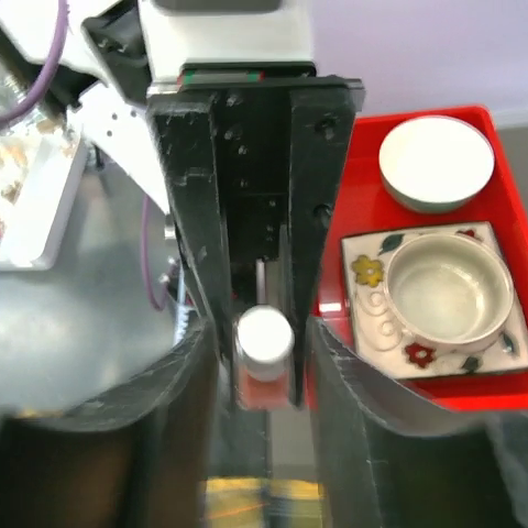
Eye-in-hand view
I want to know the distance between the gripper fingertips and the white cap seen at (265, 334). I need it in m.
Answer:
0.004 m
